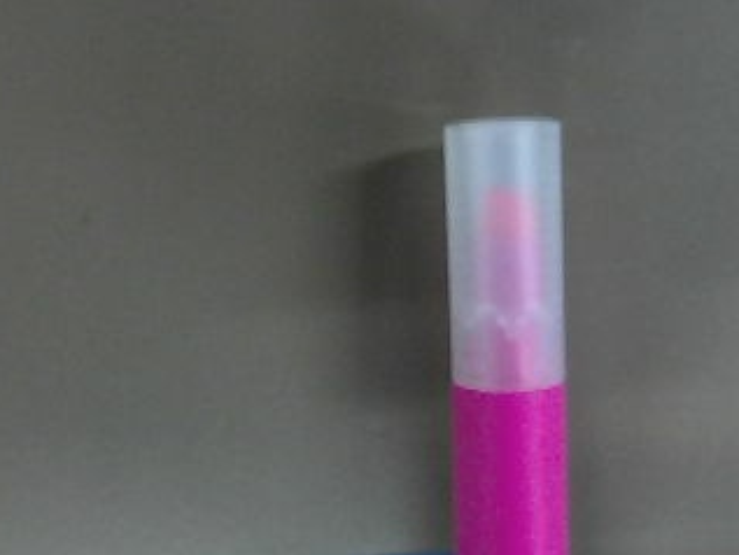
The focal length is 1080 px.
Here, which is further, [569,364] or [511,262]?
[569,364]

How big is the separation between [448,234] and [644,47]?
4.2 centimetres

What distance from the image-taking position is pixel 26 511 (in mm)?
168

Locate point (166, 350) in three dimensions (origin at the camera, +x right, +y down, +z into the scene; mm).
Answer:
(-30, 11, 164)

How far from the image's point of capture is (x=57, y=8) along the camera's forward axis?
15.7cm

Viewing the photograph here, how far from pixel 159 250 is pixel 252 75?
29 millimetres

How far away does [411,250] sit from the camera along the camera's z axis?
161mm

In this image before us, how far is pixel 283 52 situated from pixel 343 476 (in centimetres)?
6.4

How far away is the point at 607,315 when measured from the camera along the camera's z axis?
162mm

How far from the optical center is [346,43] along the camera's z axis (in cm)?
15.7

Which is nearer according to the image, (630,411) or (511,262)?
(511,262)

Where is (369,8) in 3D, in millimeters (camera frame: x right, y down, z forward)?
(0, -39, 156)

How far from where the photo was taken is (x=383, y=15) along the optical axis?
0.16 metres

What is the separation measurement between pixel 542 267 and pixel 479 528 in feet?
0.12

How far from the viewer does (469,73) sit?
0.16 meters

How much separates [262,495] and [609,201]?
0.07m

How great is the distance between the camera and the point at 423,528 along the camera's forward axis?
167 millimetres

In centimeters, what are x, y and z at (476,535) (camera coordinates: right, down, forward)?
(1.4, 3.5, 14.5)

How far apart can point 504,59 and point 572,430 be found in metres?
0.06

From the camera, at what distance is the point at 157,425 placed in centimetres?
16.6

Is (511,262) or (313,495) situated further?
(313,495)
